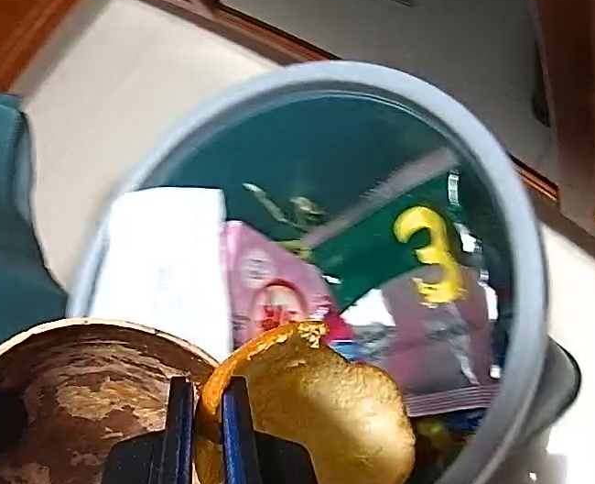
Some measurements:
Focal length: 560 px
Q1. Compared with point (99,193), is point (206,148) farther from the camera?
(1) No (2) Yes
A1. (1) No

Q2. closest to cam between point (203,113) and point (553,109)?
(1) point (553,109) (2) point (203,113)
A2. (2) point (203,113)

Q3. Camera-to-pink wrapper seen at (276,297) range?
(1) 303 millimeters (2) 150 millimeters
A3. (1) 303 millimeters

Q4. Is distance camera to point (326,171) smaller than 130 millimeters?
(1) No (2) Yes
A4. (1) No

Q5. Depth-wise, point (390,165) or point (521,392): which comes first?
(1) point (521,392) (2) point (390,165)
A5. (1) point (521,392)

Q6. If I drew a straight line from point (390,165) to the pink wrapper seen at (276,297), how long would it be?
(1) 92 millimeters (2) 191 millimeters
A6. (1) 92 millimeters

